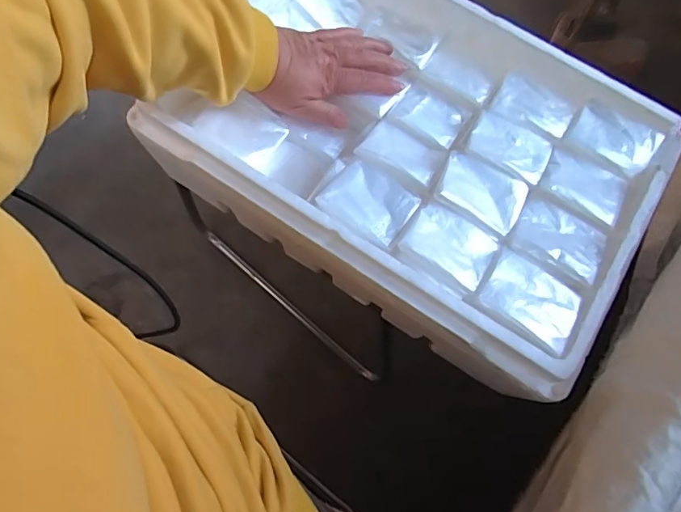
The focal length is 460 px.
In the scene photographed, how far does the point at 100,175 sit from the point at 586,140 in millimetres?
912

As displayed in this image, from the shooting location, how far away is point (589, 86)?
478 mm

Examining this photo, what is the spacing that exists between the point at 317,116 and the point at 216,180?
0.129 meters

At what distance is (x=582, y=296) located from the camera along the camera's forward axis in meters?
0.412

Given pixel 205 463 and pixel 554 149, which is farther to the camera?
pixel 554 149

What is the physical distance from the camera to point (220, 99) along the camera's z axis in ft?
1.294

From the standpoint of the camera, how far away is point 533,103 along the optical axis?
0.484 meters

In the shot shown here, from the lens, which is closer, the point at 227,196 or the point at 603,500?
the point at 603,500

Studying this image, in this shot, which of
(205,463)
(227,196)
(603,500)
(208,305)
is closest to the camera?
(205,463)

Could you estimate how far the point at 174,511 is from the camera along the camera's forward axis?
0.209 m

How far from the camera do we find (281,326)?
2.990 ft

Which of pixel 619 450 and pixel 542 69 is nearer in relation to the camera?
pixel 619 450

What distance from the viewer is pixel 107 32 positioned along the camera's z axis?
0.900 feet

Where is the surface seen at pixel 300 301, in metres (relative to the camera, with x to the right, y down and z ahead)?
(-0.080, 0.091, 0.927)

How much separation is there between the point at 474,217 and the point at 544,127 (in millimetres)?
143

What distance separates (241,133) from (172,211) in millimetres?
565

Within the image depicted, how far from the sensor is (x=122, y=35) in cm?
27.7

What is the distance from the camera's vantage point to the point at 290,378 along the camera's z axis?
2.933ft

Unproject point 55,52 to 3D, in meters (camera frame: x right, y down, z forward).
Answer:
(-0.143, -0.102, 0.231)

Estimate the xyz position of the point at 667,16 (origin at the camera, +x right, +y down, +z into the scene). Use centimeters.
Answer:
(86.0, -62.8, 122.5)

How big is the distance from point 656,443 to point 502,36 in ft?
1.304

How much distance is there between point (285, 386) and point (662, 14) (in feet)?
4.387

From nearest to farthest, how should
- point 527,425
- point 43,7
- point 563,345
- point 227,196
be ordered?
point 43,7 < point 563,345 < point 227,196 < point 527,425
